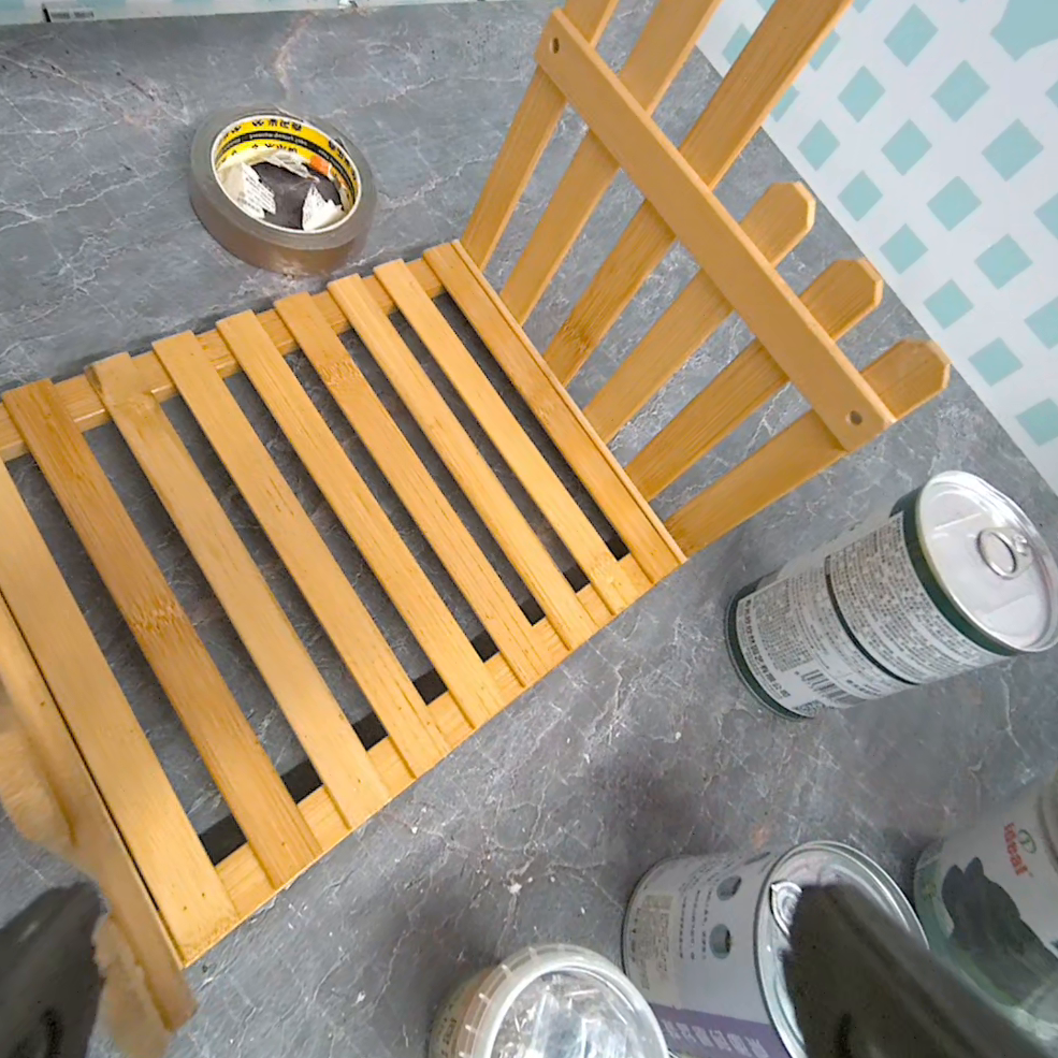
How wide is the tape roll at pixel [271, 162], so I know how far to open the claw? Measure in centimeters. 10
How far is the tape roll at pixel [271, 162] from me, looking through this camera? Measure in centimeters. 40
